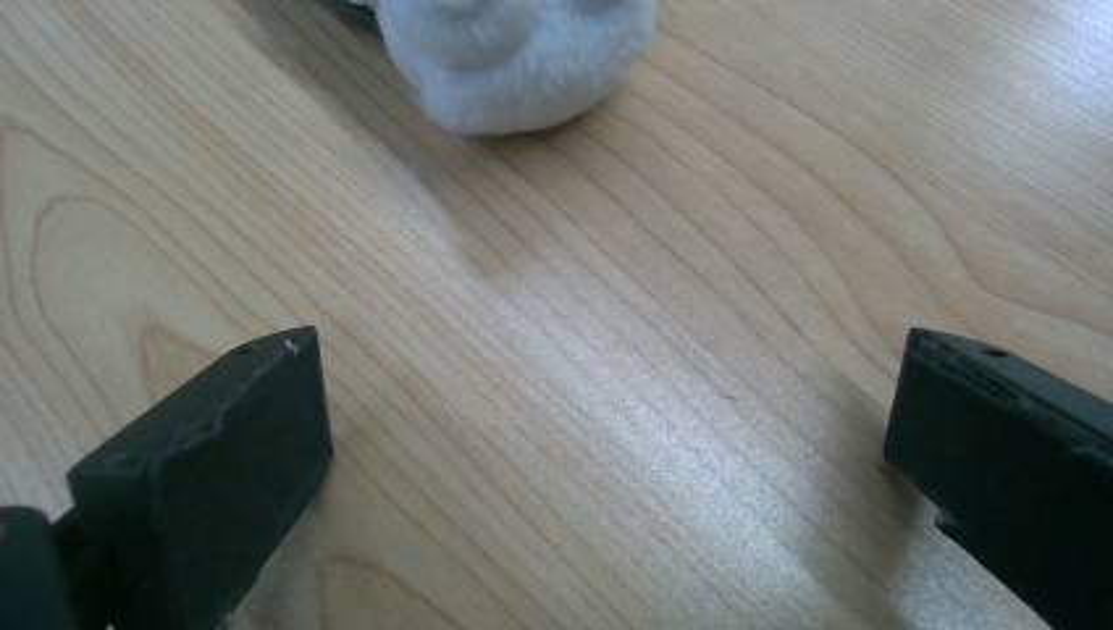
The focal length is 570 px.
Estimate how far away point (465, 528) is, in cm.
9.2
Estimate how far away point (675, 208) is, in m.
0.120
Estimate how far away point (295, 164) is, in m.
0.127
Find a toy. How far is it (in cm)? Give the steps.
Pixel: (518, 61)
Edge pixels: (397, 68), (626, 68)
Size in pixels = 626 - 397 = 229 px
Actual size ≈ 4.3 cm
Distance = focal length × actual size / size in pixels = 570 × 4.3 / 229 = 10.7 cm
